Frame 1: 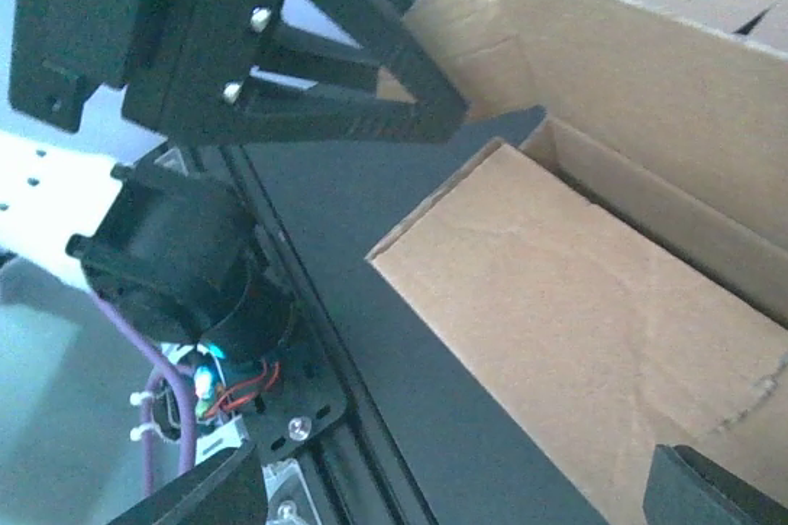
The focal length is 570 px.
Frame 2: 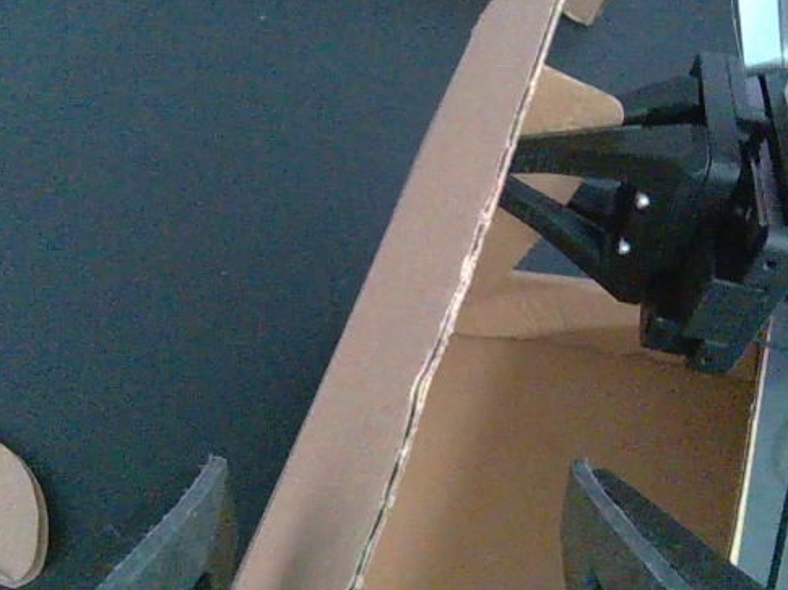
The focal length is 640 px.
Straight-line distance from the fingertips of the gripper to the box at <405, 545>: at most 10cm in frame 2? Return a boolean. False
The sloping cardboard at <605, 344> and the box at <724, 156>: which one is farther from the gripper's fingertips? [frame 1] The box.
